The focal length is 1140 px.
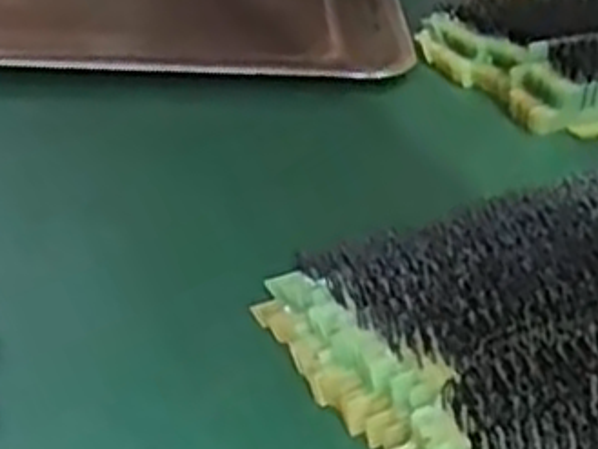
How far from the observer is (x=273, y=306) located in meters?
0.602

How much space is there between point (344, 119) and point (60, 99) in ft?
0.671

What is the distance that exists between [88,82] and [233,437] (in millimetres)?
394

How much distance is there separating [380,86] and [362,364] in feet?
1.202

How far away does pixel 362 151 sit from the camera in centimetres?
82.1

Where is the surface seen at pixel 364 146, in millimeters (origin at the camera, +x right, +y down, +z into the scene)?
(46, -55, 823)

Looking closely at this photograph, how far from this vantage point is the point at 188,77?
84.6 centimetres

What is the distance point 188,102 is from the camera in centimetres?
81.3

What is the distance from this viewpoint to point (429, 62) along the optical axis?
0.910m

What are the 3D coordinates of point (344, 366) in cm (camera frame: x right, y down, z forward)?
(2.2, 6.9, 55.1)

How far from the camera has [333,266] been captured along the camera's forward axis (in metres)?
0.616

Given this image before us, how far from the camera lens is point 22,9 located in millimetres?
996

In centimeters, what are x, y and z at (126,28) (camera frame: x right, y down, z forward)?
(-15.0, -17.0, 99.0)

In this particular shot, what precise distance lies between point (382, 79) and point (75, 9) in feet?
0.936

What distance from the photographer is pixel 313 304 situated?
1.934 feet

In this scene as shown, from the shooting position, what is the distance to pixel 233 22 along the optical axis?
38.85 inches
